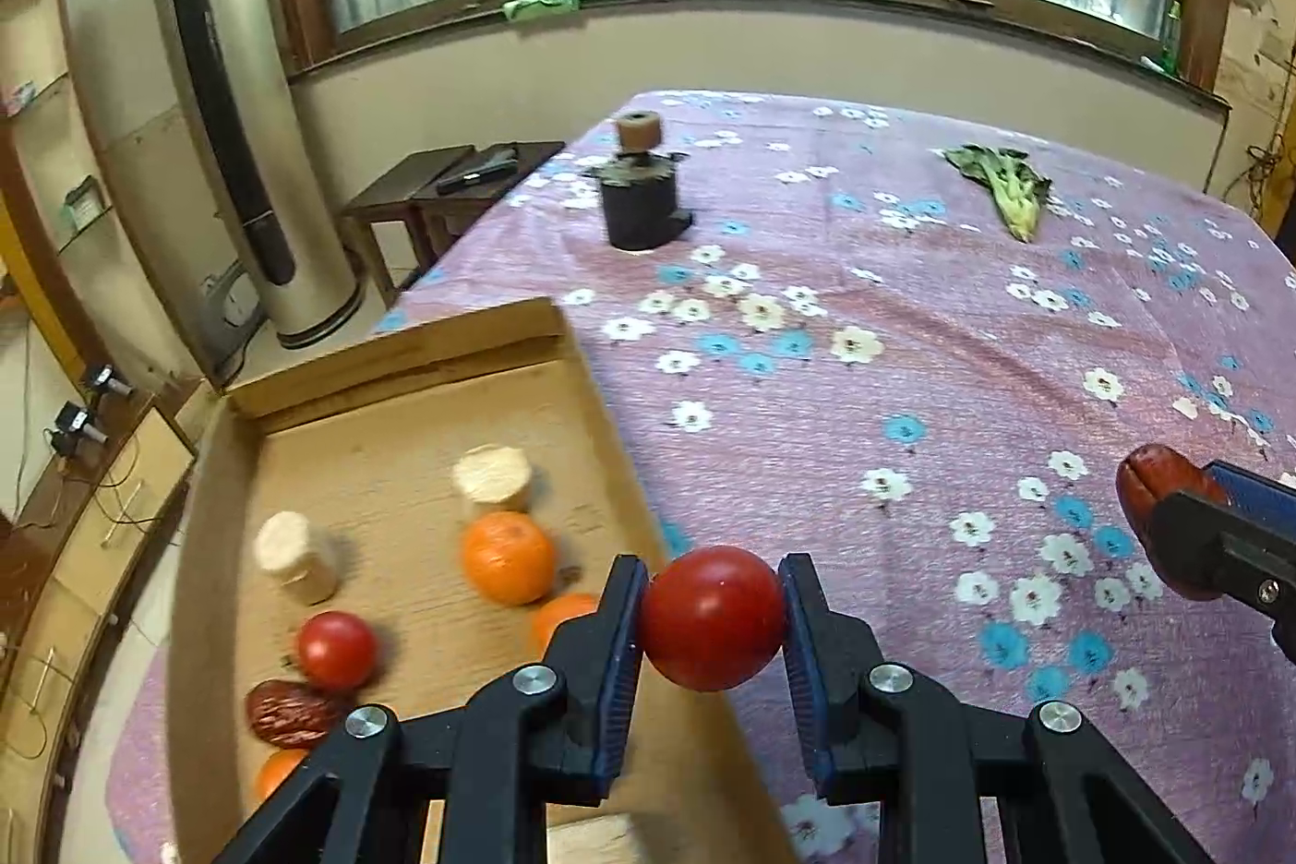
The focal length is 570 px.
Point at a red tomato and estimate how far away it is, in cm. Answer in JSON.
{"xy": [712, 615], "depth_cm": 9.7}
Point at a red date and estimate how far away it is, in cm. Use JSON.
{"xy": [282, 713], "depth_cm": 13.8}
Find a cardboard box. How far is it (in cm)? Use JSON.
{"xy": [593, 410], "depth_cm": 25.3}
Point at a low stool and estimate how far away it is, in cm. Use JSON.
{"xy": [442, 187], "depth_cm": 117.9}
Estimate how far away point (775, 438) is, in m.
0.268
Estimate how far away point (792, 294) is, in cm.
34.5
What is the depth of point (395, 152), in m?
1.460
